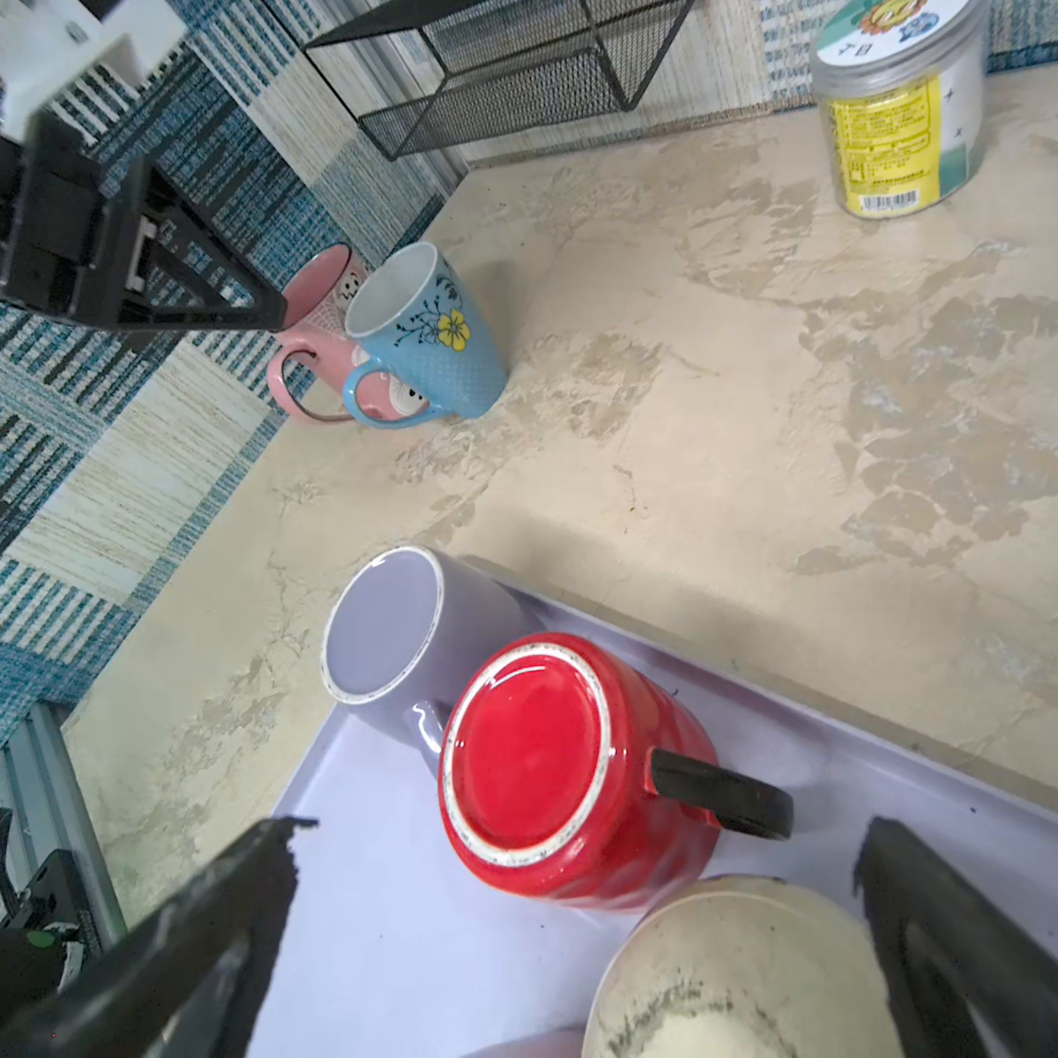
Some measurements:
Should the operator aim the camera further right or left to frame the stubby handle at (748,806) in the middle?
right
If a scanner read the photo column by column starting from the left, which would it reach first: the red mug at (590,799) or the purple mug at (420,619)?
the purple mug
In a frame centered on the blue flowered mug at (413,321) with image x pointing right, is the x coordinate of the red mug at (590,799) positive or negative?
positive
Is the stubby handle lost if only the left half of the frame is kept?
yes
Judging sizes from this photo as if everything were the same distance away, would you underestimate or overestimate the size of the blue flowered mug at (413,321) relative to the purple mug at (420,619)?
underestimate
